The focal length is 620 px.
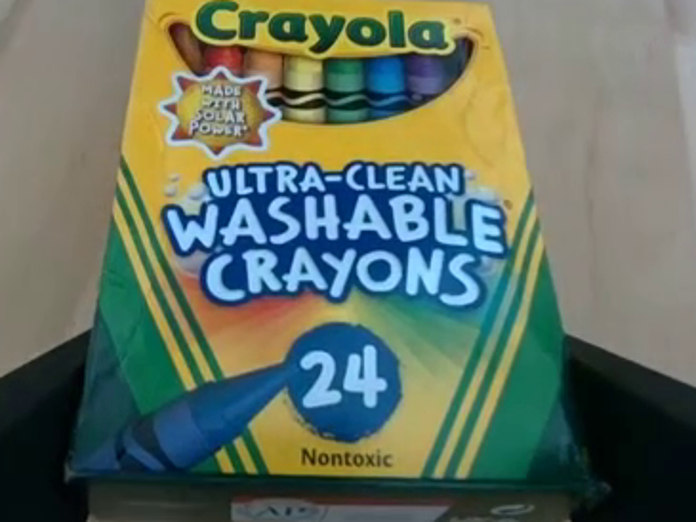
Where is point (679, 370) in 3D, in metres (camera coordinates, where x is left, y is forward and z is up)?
(-0.063, 0.129, -0.021)

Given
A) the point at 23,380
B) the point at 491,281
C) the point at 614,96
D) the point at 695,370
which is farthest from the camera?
the point at 614,96

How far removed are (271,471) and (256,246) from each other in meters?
0.033

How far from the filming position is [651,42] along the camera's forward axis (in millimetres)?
176

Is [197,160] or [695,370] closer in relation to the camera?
[197,160]

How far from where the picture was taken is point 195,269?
0.089m

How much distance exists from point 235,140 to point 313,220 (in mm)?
20

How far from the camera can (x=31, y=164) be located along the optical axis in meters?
0.124

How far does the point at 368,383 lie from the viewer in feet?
0.279

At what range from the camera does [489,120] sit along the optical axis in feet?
0.370

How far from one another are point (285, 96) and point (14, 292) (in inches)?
2.50

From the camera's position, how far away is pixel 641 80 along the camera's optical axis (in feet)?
0.551

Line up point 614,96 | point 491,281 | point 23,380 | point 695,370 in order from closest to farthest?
point 23,380 < point 491,281 < point 695,370 < point 614,96

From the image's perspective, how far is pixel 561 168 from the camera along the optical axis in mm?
149

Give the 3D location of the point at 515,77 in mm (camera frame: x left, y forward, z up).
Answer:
(-41, 161, 47)

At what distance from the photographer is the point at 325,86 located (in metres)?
0.111

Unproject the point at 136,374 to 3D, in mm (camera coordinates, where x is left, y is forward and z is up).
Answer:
(28, 80, -15)

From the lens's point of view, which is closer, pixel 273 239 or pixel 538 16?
pixel 273 239

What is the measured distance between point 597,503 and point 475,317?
0.029m

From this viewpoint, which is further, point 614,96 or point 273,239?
point 614,96

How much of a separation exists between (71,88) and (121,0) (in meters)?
0.032

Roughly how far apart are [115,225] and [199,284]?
1.7 centimetres

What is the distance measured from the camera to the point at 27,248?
4.53 inches
